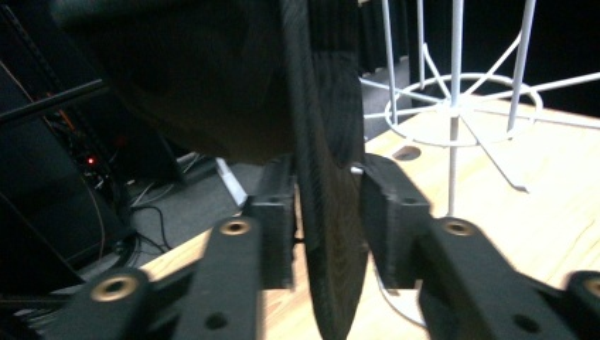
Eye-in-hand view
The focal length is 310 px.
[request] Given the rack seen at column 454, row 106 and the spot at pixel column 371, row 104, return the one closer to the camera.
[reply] The rack seen at column 454, row 106 is nearer.
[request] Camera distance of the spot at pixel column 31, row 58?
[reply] It's about 133.5cm away.
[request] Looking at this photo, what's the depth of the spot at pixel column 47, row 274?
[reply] 105.0cm.
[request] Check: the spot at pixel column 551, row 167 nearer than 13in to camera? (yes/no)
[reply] no
